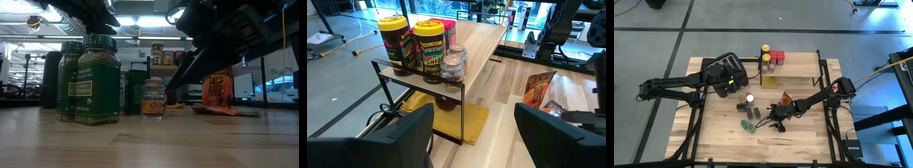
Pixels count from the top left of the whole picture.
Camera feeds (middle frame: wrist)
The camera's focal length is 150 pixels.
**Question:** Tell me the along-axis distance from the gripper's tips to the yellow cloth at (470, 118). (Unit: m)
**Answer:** About 0.251 metres, forward only.

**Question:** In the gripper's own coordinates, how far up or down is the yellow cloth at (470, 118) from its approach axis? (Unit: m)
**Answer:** Jog 0.165 metres down.

